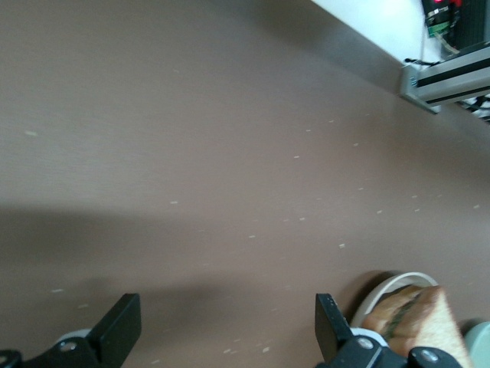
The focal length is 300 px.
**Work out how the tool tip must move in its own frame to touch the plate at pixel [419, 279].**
21.7 cm to the right, then 6.6 cm down, then 18.7 cm forward.

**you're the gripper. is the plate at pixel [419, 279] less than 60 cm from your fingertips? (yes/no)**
Yes.

